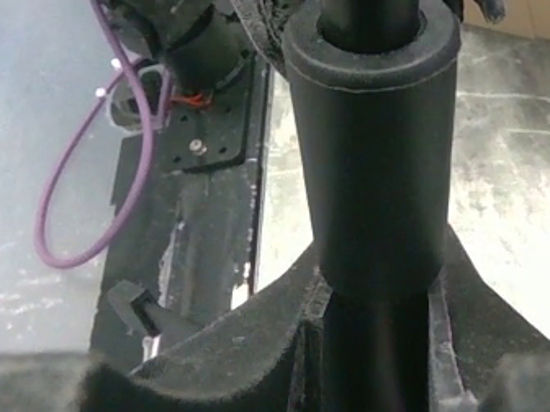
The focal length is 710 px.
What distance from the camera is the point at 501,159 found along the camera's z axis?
1.562 ft

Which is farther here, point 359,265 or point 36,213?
point 36,213

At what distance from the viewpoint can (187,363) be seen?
79mm

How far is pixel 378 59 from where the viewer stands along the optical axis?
7.0 centimetres

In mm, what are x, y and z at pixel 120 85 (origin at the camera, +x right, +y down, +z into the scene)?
(-134, -108, 665)

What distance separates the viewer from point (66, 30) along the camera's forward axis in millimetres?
752

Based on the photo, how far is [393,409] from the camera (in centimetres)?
10.9

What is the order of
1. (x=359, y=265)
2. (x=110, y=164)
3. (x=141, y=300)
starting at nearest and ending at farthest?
(x=359, y=265)
(x=141, y=300)
(x=110, y=164)

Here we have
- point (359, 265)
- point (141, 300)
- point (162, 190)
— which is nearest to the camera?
point (359, 265)

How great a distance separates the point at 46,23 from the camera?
2.523 ft

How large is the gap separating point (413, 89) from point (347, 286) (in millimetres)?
36

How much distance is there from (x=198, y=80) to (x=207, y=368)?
530 millimetres

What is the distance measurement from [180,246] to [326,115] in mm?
487

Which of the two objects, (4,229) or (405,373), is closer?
(405,373)

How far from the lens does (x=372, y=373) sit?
107 millimetres

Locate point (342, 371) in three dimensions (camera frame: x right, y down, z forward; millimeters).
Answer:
(11, 25, 110)

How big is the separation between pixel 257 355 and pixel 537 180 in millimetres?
415

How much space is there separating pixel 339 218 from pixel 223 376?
2.4 centimetres

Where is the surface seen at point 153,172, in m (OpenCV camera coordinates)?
(-0.094, -0.028, 0.601)

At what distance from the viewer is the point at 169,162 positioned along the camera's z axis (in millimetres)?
592

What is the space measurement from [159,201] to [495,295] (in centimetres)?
49.9

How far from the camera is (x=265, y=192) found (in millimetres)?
550

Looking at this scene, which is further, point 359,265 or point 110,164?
point 110,164
